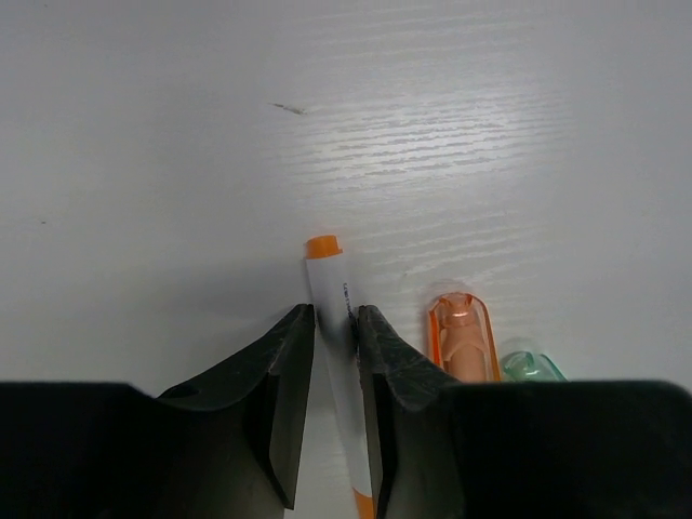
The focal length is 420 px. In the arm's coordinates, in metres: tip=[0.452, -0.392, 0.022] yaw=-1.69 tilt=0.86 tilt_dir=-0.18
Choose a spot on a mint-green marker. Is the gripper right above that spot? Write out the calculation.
Mint-green marker: pixel (530, 368)
Spot straight below the gripper: (332, 311)
Gap right in the picture: about 0.070 m
Gap up in the picture: about -0.021 m
Picture right, in the arm's axes = (cos(yaw), sin(yaw)) = (cos(-1.69), sin(-1.69)) = (-0.119, -0.993)
Picture up, in the arm's axes = (-sin(yaw), cos(yaw)) = (0.993, -0.119)
Move = gap right * picture right + gap up * picture up = 0.070 * (-0.119, -0.993) + (-0.021) * (0.993, -0.119) = (-0.029, -0.067) m
New position = tip + move = (0.452, -0.392) + (-0.029, -0.067) = (0.423, -0.459) m
Length of the move = sqrt((-0.029)^2 + (-0.067)^2) = 0.073 m
Lined up (within 0.02 m)? 0.073 >= 0.02, so no
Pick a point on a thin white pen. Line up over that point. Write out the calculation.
Thin white pen: pixel (328, 283)
Spot straight below the gripper: (332, 311)
Gap right in the picture: about -0.001 m
Gap up in the picture: about 0.010 m
Picture right, in the arm's axes = (cos(yaw), sin(yaw)) = (cos(-1.69), sin(-1.69)) = (-0.119, -0.993)
Picture up, in the arm's axes = (-sin(yaw), cos(yaw)) = (0.993, -0.119)
Move = gap right * picture right + gap up * picture up = -0.001 * (-0.119, -0.993) + 0.010 * (0.993, -0.119) = (0.010, 0.000) m
New position = tip + move = (0.452, -0.392) + (0.010, 0.000) = (0.462, -0.392) m
Length of the move = sqrt(0.010^2 + 0.000^2) = 0.010 m
Lined up before moving (within 0.02 m)? 0.010 < 0.02, so yes
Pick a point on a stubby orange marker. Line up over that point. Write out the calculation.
Stubby orange marker: pixel (461, 341)
Spot straight below the gripper: (332, 311)
Gap right in the picture: about 0.043 m
Gap up in the picture: about -0.010 m
Picture right, in the arm's axes = (cos(yaw), sin(yaw)) = (cos(-1.69), sin(-1.69)) = (-0.119, -0.993)
Picture up, in the arm's axes = (-sin(yaw), cos(yaw)) = (0.993, -0.119)
Move = gap right * picture right + gap up * picture up = 0.043 * (-0.119, -0.993) + (-0.010) * (0.993, -0.119) = (-0.015, -0.042) m
New position = tip + move = (0.452, -0.392) + (-0.015, -0.042) = (0.437, -0.434) m
Length of the move = sqrt((-0.015)^2 + (-0.042)^2) = 0.045 m
Lined up before moving (within 0.02 m)? 0.045 >= 0.02, so no
